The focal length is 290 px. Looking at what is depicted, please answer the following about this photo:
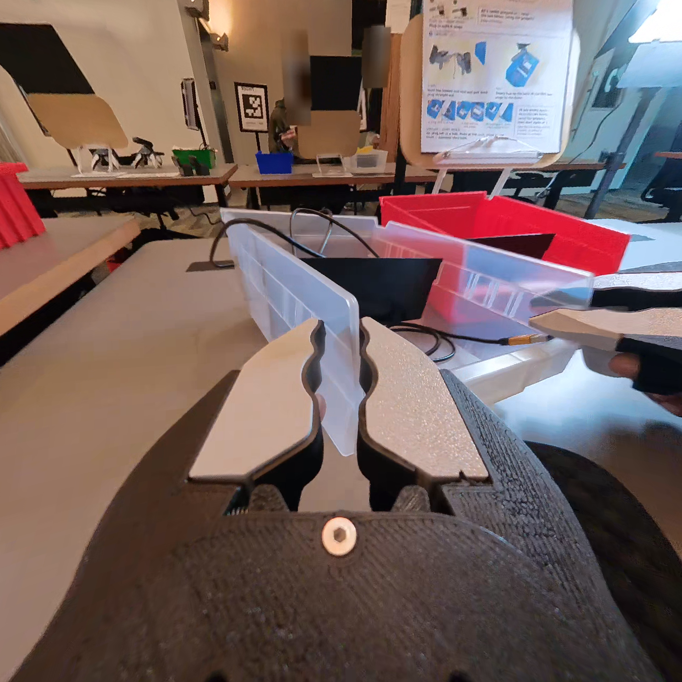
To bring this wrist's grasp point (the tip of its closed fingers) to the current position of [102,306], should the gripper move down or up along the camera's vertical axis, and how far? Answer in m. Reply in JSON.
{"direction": "up", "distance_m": 0.039}

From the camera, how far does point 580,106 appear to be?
4220 millimetres

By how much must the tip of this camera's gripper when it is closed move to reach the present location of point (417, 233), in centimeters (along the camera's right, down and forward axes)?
(8.9, -11.5, 18.8)

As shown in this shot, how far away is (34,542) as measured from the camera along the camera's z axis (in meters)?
0.17

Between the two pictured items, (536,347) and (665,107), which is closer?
(536,347)

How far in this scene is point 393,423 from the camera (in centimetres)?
7.6

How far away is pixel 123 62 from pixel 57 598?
497.4 cm

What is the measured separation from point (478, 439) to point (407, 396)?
21 mm

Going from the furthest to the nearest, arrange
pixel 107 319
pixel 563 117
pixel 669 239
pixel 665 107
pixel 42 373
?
1. pixel 665 107
2. pixel 669 239
3. pixel 563 117
4. pixel 107 319
5. pixel 42 373

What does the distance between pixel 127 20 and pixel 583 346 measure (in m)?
5.03

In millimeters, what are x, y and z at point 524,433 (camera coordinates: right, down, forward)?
(149, 75, 232)

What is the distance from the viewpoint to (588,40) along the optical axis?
12.457 ft

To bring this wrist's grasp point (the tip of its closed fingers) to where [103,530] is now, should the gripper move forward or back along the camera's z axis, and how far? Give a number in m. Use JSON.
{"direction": "back", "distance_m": 0.090}

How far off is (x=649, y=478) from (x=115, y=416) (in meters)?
0.41

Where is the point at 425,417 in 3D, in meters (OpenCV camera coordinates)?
(0.023, 0.021, 0.078)

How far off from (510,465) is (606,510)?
16.8 centimetres

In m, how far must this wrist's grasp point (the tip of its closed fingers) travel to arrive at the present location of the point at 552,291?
0.19

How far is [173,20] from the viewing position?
3.10 metres

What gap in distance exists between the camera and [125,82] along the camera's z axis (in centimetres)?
325.9

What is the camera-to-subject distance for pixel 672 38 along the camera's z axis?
600 mm

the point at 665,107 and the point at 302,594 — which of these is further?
the point at 665,107

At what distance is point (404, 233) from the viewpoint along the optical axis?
353 mm

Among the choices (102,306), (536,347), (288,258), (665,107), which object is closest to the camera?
(288,258)

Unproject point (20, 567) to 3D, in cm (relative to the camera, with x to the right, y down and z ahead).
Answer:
(-17.8, 12.6, 15.9)

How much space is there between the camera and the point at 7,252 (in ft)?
1.37

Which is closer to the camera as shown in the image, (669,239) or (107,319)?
(107,319)

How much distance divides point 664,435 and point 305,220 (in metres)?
0.39
